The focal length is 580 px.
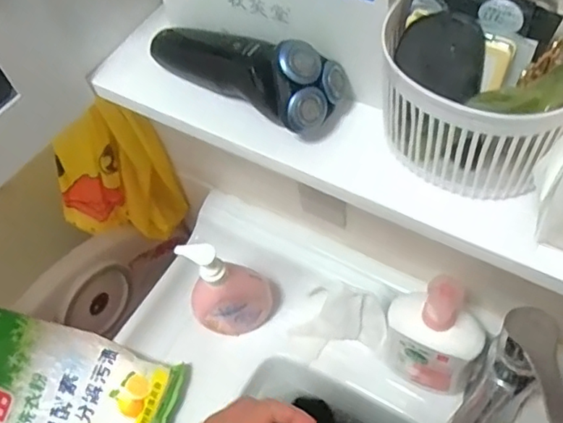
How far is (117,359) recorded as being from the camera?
25.31 inches

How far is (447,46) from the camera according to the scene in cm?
31.8

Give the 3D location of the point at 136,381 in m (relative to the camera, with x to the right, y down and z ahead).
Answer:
(-0.160, 0.187, 0.635)

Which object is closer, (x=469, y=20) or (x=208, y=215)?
(x=469, y=20)

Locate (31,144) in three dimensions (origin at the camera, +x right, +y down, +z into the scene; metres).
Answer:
(-0.188, -0.050, 0.433)

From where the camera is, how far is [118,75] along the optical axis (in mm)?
470

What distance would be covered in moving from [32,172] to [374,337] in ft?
1.902

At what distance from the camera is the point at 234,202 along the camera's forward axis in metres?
0.736

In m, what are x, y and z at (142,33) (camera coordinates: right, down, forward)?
(-0.116, -0.148, 0.480)

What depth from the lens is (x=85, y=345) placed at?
0.649 meters

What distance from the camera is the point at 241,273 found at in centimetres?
61.9

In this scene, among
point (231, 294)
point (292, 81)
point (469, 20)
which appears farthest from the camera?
point (231, 294)

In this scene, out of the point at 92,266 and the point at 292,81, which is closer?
the point at 292,81

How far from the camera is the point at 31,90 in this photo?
0.413 metres

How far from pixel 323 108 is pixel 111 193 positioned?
17.76 inches

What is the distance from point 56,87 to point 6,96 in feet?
0.129

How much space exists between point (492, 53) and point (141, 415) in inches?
19.98

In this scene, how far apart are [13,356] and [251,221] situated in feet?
1.025

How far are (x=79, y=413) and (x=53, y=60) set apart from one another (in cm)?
38.2

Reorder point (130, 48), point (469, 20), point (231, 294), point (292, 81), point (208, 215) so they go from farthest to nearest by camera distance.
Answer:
point (208, 215), point (231, 294), point (130, 48), point (292, 81), point (469, 20)

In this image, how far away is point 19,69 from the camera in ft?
1.302

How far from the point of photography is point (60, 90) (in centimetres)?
43.4

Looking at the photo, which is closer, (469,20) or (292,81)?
(469,20)
